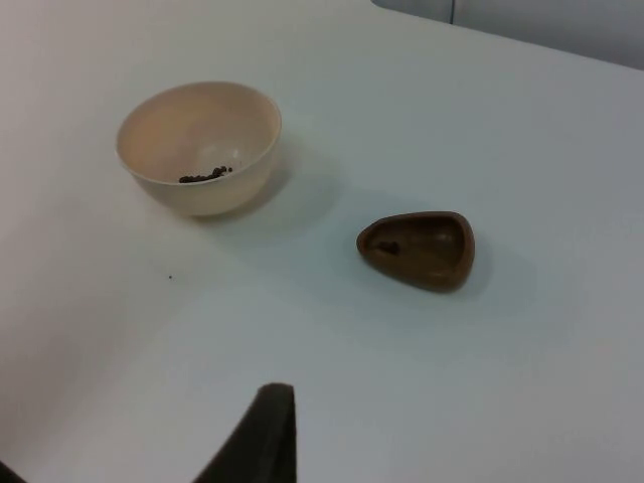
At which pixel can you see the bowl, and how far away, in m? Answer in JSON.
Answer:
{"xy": [199, 148], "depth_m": 0.611}

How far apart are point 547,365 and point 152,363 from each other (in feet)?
0.95

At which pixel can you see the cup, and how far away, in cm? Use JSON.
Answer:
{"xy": [418, 249], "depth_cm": 51.4}

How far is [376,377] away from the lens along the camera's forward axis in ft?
1.45

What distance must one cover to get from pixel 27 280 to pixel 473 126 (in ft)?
1.47

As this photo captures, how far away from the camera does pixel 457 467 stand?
397mm

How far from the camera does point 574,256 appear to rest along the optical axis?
506mm

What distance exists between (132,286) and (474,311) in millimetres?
281

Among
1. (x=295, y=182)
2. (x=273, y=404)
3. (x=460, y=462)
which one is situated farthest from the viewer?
(x=295, y=182)

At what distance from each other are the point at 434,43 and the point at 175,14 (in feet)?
1.15

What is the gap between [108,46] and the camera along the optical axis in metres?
0.78

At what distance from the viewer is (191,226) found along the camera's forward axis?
1.839 feet

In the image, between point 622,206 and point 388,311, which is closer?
point 388,311

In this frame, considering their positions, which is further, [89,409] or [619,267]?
[619,267]

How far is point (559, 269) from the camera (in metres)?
0.50

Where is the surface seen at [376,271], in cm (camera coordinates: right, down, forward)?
(4.7, 1.0, 51.0)

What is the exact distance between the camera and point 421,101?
667mm

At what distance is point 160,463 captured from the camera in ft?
1.35

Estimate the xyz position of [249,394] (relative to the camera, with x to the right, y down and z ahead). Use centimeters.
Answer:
(-5.2, 9.8, 44.1)
